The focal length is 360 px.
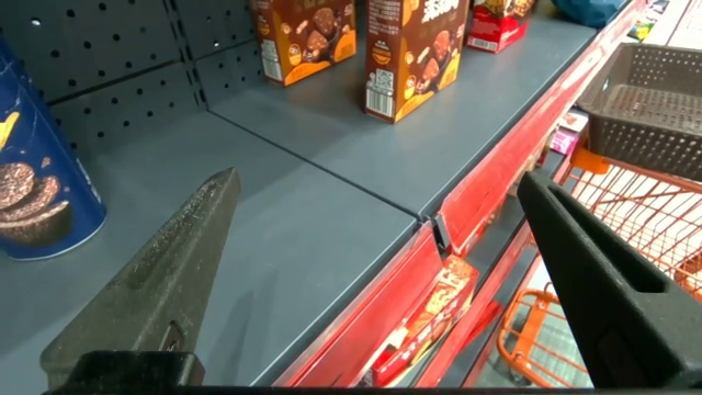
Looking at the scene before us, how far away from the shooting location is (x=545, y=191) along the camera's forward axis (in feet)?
0.360

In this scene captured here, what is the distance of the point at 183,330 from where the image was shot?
0.271 ft

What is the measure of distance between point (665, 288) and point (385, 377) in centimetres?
47.0

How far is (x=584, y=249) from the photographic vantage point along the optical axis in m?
0.090

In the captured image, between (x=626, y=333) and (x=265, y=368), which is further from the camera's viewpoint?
(x=265, y=368)

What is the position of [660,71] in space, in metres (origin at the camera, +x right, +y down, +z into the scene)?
(0.601, -0.253, 0.697)

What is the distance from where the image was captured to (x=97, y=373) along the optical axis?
60mm

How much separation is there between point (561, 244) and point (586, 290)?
1.5 cm

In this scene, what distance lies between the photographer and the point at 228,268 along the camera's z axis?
234 millimetres

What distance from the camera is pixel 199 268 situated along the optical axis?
91 millimetres

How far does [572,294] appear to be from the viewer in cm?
9.3

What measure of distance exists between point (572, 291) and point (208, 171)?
285mm

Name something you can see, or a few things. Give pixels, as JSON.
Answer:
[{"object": "blue canister", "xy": [45, 188]}]

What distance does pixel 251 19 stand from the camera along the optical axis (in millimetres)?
401

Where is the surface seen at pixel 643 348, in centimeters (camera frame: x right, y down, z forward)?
(5.8, 2.9, 7.1)

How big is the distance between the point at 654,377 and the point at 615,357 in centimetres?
1.0

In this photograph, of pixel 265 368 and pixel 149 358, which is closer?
pixel 149 358

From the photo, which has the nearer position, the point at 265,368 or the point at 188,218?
the point at 188,218
